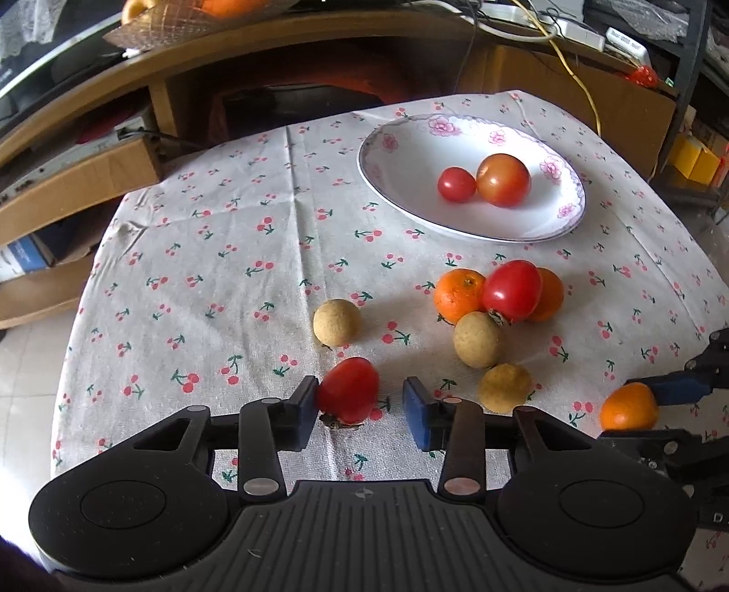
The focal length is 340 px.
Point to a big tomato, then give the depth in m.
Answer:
[512, 290], 0.155 m

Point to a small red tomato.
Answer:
[348, 396]

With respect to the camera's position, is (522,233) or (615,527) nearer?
(615,527)

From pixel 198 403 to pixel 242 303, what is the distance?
0.07m

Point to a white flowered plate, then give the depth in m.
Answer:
[377,181], 0.233 m

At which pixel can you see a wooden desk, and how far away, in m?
(320,27), 0.248 m

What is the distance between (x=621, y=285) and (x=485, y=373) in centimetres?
14.4

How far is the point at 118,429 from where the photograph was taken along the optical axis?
0.15 m

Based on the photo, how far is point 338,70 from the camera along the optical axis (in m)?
0.35

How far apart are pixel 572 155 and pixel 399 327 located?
312mm

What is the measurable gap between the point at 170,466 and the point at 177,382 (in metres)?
0.13

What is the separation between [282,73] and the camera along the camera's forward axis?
0.35m

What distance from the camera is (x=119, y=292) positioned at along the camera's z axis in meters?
0.21

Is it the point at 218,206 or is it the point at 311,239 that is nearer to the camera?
the point at 311,239

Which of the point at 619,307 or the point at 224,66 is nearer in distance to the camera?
the point at 619,307

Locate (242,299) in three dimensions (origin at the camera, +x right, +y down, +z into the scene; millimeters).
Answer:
(-76, -5, 204)

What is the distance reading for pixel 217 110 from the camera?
0.33 m

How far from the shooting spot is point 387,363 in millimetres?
178

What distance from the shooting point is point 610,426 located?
0.13 metres

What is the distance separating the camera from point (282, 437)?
0.10m

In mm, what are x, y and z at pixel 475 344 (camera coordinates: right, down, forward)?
(55, 18, 160)
